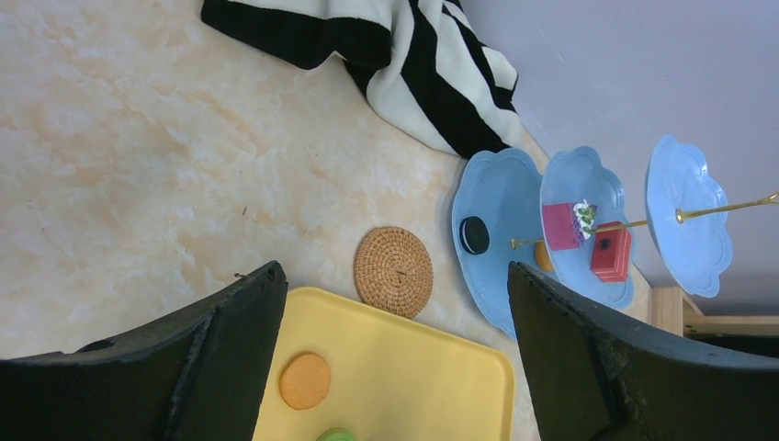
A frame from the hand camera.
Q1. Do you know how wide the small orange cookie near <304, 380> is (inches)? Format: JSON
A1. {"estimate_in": 1.6}

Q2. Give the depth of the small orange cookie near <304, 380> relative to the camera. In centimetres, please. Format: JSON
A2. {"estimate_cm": 31.7}

